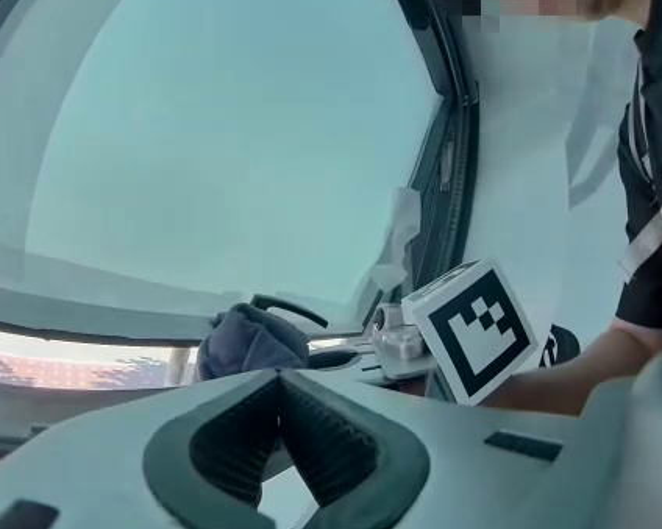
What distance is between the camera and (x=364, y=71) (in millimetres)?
370

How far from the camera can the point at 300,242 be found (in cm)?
40.1

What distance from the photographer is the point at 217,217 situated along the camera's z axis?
265 mm

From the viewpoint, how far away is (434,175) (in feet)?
2.104

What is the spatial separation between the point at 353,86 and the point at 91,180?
0.422 metres

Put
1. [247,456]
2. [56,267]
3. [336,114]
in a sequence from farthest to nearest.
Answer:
[336,114], [56,267], [247,456]

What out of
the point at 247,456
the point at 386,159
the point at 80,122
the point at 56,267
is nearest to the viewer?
the point at 247,456

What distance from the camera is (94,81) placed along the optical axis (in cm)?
10.6

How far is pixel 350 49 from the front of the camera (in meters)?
0.325

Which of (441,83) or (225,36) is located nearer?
(225,36)

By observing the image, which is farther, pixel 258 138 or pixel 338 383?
pixel 258 138

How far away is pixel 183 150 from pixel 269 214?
150 millimetres

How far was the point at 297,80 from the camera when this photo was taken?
0.906 ft

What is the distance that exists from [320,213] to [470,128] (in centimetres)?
56.8

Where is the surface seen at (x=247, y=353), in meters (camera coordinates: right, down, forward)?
(-0.056, 0.063, 0.152)

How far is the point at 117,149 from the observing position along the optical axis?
14.9cm

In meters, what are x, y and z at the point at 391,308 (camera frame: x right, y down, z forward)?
(0.046, 0.033, 0.182)

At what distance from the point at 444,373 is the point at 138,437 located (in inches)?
5.23

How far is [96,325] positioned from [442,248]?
680 millimetres

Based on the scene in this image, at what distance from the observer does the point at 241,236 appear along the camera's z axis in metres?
0.303

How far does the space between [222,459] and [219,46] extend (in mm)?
344

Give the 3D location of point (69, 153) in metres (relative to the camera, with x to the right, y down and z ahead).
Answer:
(-0.224, -0.099, 0.114)

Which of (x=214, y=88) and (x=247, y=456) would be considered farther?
(x=214, y=88)
